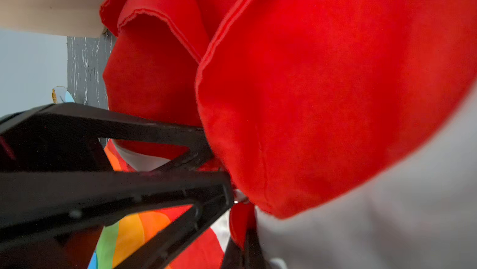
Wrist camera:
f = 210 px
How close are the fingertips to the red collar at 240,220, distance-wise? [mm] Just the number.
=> 12
